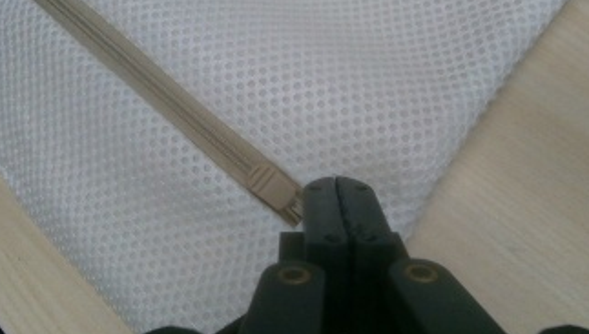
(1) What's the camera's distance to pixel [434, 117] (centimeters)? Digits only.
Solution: 14.2
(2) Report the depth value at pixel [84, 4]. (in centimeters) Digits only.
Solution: 17.3
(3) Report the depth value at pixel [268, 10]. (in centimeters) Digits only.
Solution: 16.6
